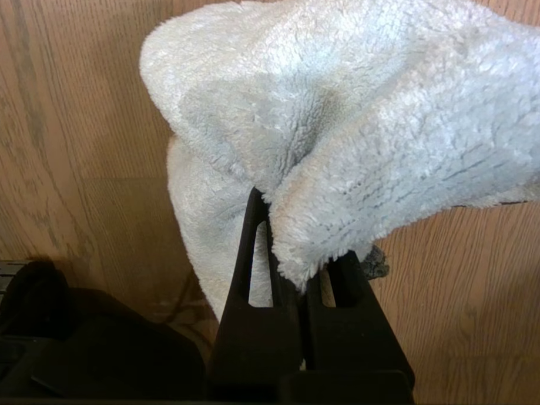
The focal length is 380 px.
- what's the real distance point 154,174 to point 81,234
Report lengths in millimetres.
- About 139 mm, straight-line.
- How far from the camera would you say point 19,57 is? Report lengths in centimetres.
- The camera is 40.8 cm from point 19,57.
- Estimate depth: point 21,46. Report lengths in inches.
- That's 15.9 in.
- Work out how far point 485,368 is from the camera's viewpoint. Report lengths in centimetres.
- Close to 59.8 cm.
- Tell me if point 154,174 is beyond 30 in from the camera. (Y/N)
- N.
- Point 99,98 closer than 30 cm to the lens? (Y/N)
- N.
